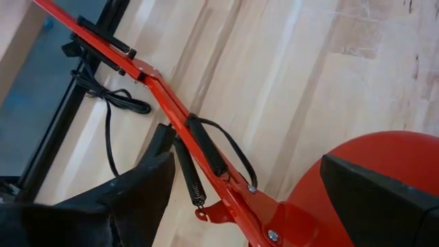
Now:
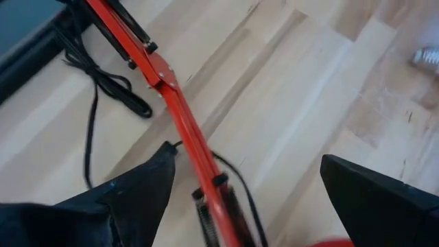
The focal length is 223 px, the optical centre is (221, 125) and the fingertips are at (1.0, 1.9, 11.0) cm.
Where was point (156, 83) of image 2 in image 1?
[138, 76]
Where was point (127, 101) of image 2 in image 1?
[131, 107]
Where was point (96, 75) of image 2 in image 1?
[106, 96]
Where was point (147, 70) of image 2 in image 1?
[131, 70]
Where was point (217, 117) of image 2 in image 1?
[202, 91]
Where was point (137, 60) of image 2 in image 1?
[124, 67]
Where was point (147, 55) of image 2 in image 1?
[129, 59]
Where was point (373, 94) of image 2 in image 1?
[354, 3]
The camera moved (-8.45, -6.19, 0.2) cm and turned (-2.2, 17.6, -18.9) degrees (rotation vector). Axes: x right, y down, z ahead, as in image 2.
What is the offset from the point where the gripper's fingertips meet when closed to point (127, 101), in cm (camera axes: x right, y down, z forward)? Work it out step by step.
In image 1: (131, 107)
Lens distortion: small
With the camera's turn undone = (131, 107) rotated by (2.2, -17.6, 18.9) degrees = (53, 47)
Shift in x = 53 - 127 = -74 px
Pixels from centre = 53 - 221 = -168 px
Depth = (focal length * move right - pixels from centre * move ahead) / shift = (223 * (-8.45) - (-168) * 0.2) / (-74) = (-1884.35 - (-33.6)) / (-74) = -1850.75 / (-74) = 25.0 cm
Right of the camera = (x - centre x) * depth / focal length = (127 - 221) * 25.0 / 223 = -10.5 cm
Down from the camera = (y - centre y) * depth / focal length = (101 - 125) * 25.0 / 223 = -2.7 cm
Offset = (right, down, depth) - fingertips = (-10.5, -2.7, 25.0) - (1.0, 1.9, 11.0) = (-11.5, -4.6, 14.0) cm
Between the fingers? no
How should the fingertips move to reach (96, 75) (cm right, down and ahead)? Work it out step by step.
In image 1: (106, 96)
Lens distortion: small
With the camera's turn undone = (106, 96) rotated by (2.2, -17.6, 18.9) degrees = (22, 21)
Shift in x = 22 - 96 = -74 px
Pixels from centre = 22 - 221 = -199 px
Depth = (focal length * move right - pixels from centre * move ahead) / shift = (223 * (-8.45) - (-199) * 0.2) / (-74) = (-1884.35 - (-39.8)) / (-74) = -1844.55 / (-74) = 24.9 cm
Right of the camera = (x - centre x) * depth / focal length = (96 - 221) * 24.9 / 223 = -14.0 cm
Down from the camera = (y - centre y) * depth / focal length = (75 - 125) * 24.9 / 223 = -5.6 cm
Offset = (right, down, depth) - fingertips = (-14.0, -5.6, 24.9) - (1.0, 1.9, 11.0) = (-15.0, -7.5, 13.9) cm
Between the fingers? no
